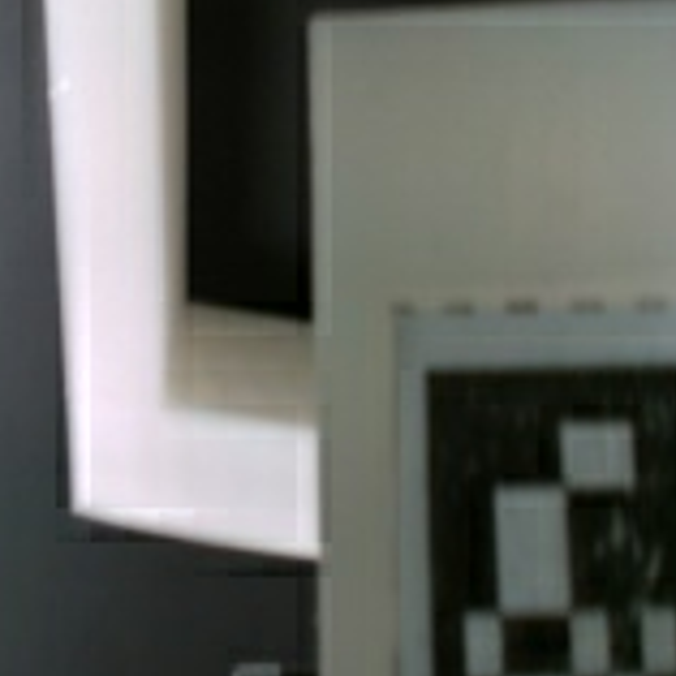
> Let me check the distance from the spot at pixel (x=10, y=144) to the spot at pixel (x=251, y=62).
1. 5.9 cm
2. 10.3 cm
1
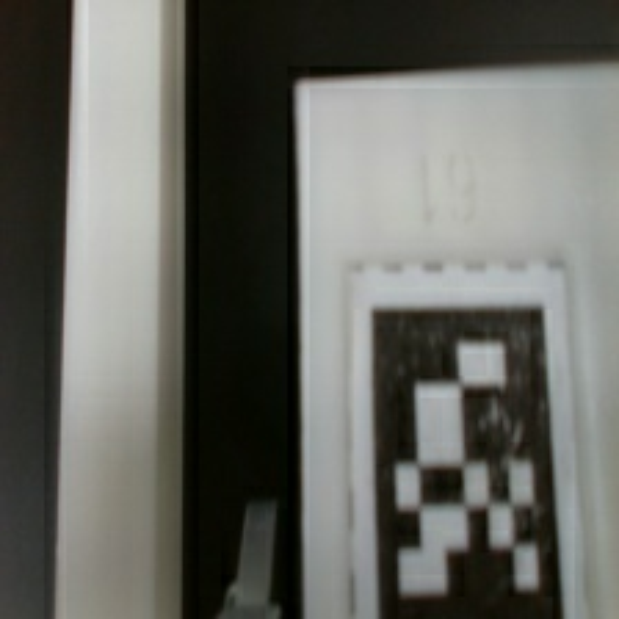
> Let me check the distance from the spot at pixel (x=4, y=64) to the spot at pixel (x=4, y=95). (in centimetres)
0.5 cm.
